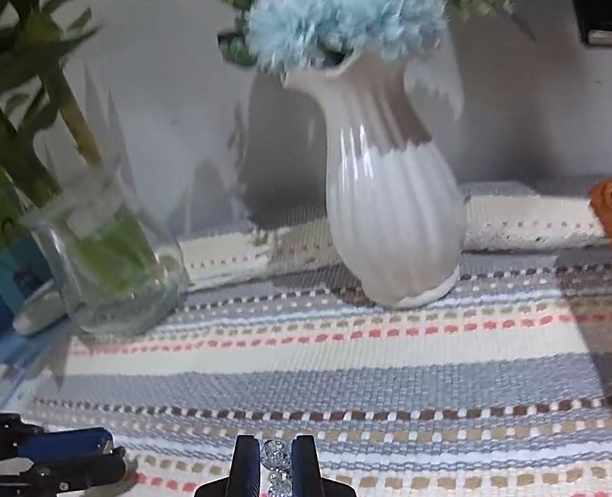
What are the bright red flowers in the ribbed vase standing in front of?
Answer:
The flowers are light blue; a plain wall.
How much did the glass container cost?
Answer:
I can't tell its price from a photo.
Quick check: how far is point 49,100 from the white ribbed vase at 389,214, in centimetres? Digits only.
Answer:
28.4
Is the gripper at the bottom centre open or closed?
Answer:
Mostly closed, with a small gap.
Is the white ribbed vase at 389,214 more distant from the camera than 39 cm? Answer yes or no.
Answer:
no
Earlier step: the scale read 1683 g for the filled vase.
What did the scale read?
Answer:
The scale read 1683 g.
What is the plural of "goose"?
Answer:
Geese.
So how much further back is point 118,368 than point 447,398, then, in centimetres? Digits only.
Answer:
12.2
Of point 117,52 and point 49,100, which one is farther from the camera?
Answer:
point 117,52
